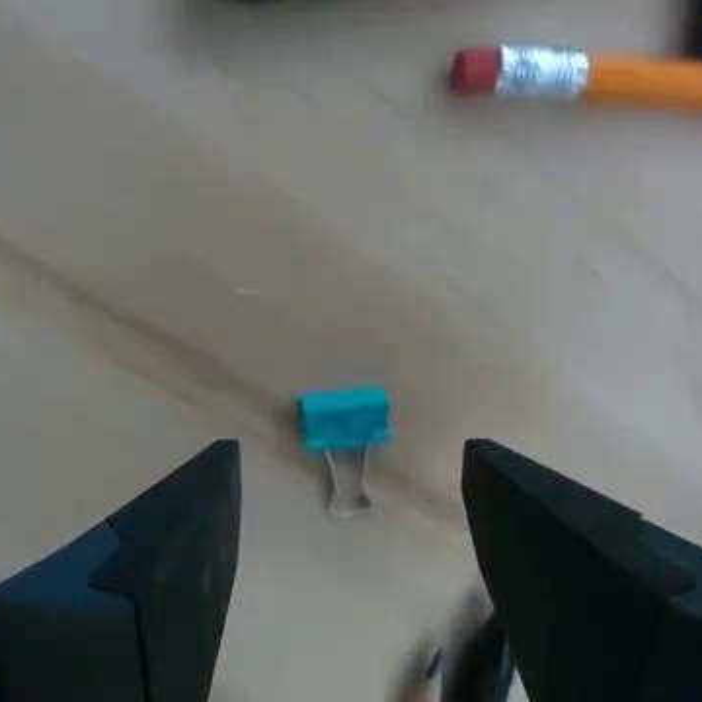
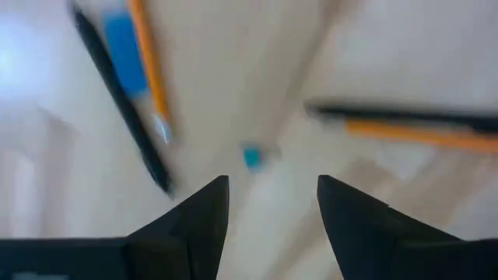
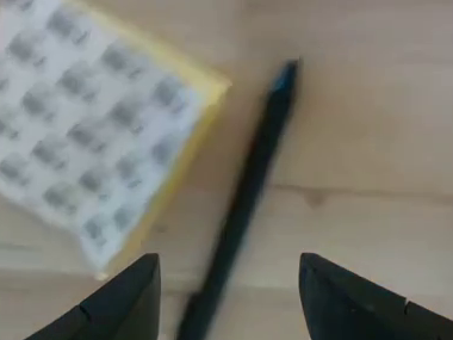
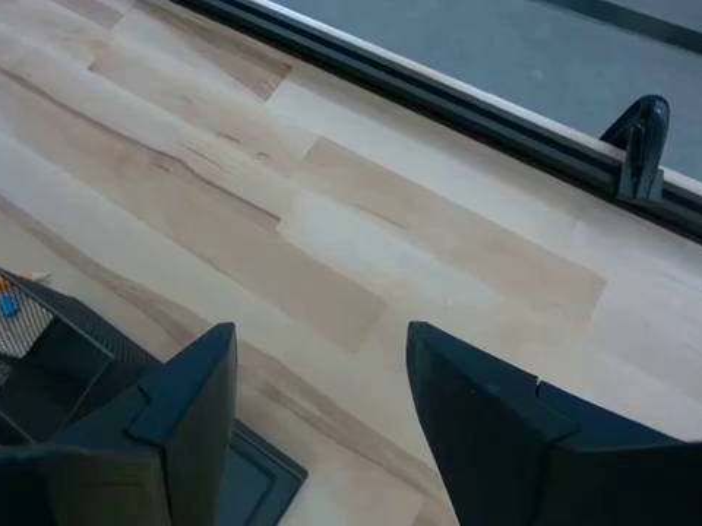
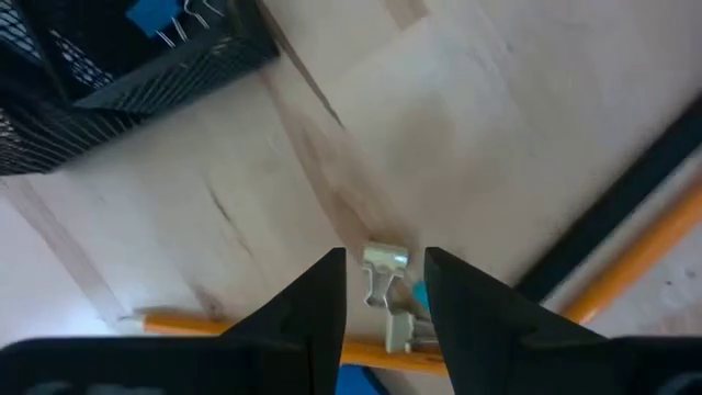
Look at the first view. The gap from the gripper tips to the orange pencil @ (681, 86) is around 8 centimeters.
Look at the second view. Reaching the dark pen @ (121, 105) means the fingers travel 10 centimeters to the left, 2 centimeters up and 8 centimeters forward.
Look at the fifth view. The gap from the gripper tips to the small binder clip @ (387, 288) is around 3 centimeters.
